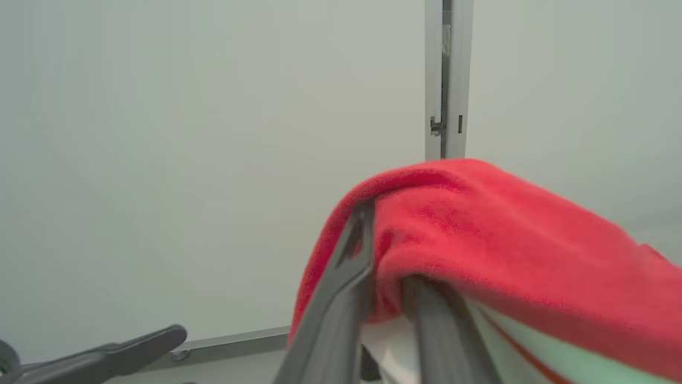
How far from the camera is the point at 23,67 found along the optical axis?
56.3 centimetres

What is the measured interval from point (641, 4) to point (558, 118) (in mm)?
249

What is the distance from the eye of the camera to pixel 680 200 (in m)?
0.769

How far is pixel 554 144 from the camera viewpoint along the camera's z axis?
69.3 centimetres

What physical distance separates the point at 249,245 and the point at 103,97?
1.118 ft

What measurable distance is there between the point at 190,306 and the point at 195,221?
188 mm

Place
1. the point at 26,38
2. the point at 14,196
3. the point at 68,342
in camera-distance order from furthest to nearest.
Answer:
the point at 68,342, the point at 14,196, the point at 26,38

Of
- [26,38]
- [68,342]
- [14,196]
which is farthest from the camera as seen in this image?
[68,342]

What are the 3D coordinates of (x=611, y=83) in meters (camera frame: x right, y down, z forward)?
(0.525, -0.210, 0.652)

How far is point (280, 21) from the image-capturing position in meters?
0.575

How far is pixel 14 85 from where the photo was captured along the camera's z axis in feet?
1.876

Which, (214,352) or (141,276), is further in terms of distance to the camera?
(214,352)

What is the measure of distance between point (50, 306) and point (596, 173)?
111.5 centimetres

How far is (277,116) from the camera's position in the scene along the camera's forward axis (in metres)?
0.631

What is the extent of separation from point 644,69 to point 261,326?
92.9cm

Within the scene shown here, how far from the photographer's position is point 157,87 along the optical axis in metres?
0.595

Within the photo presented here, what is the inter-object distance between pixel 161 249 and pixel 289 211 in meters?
0.243

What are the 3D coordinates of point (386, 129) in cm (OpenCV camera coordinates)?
(8.3, -11.4, 66.0)

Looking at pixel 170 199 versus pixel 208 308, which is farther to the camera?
pixel 208 308

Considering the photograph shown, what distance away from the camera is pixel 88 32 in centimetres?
55.4

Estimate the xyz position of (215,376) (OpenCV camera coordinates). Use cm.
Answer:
(-25.1, 37.2, 76.4)

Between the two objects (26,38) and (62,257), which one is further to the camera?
(62,257)

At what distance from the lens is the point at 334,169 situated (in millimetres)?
678
